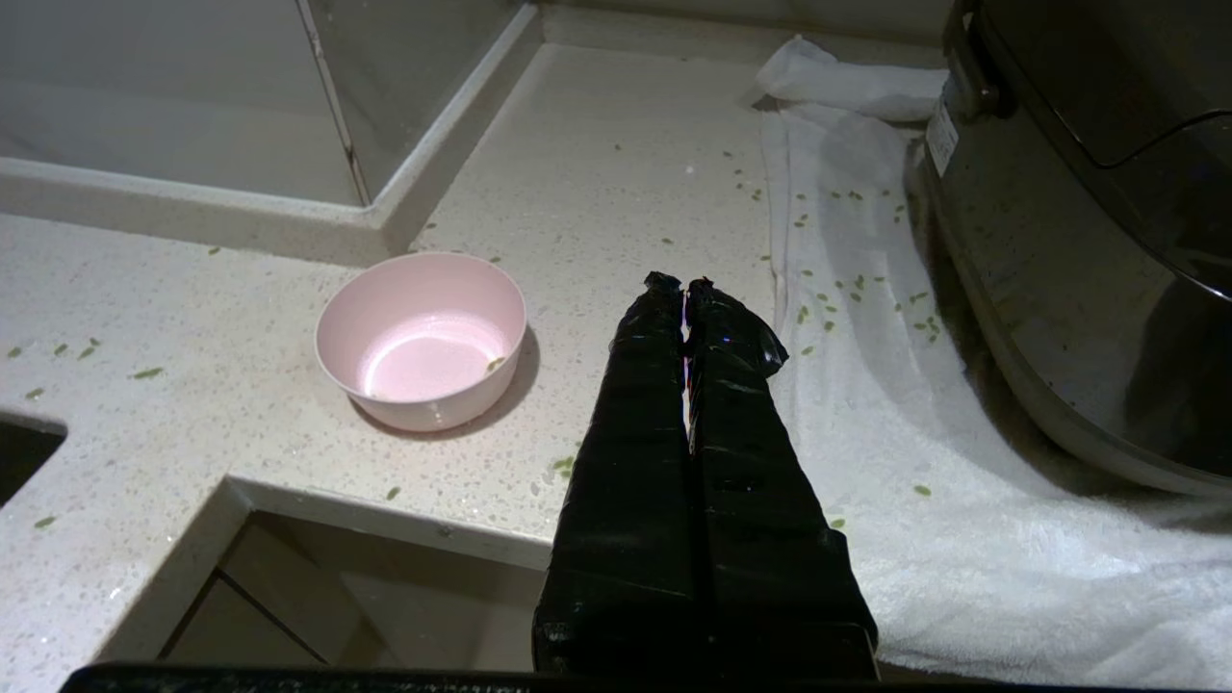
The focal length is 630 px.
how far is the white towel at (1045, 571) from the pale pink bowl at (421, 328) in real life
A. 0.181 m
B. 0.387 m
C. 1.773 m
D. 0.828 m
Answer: B. 0.387 m
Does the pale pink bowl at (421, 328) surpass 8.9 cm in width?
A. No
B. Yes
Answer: B. Yes
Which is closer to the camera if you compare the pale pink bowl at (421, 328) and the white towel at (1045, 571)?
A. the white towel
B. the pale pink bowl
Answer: A. the white towel
